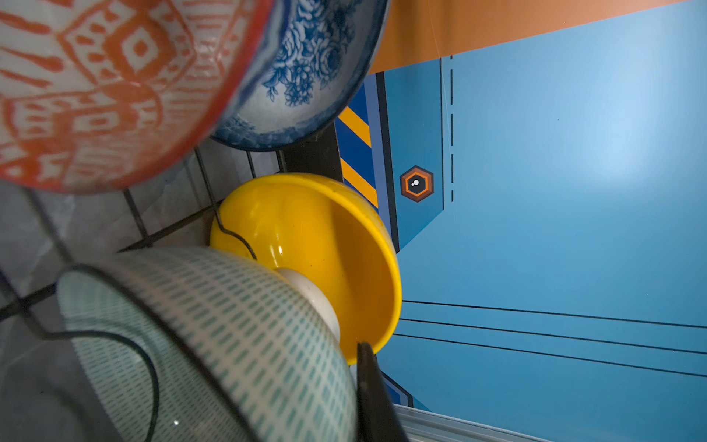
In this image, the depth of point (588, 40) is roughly 23.6cm.
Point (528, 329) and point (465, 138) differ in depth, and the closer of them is point (465, 138).
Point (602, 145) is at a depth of 26.1cm.
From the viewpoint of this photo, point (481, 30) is 25.8cm away.
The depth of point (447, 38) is 26.9cm.
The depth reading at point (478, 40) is 26.2cm.
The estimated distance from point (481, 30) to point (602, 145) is 17.1cm.
